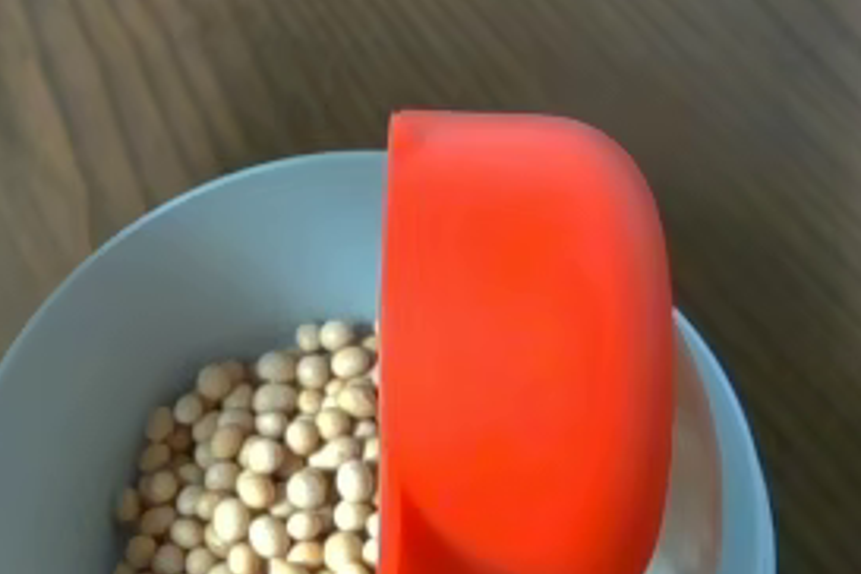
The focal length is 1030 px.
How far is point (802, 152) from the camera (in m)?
0.257
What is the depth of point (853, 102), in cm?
26.0
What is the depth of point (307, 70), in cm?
29.9
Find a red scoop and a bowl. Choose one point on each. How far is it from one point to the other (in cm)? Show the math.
Red scoop: pixel (525, 266), depth: about 9.4 cm
Bowl: pixel (253, 260), depth: about 19.3 cm
Offset in the image plane: about 3.9 cm
Depth offset = 19.3 - 9.4 = 9.9 cm
Distance = sqrt(offset in the image plane^2 + depth offset^2) = sqrt(3.9^2 + 9.9^2) = 10.6 cm
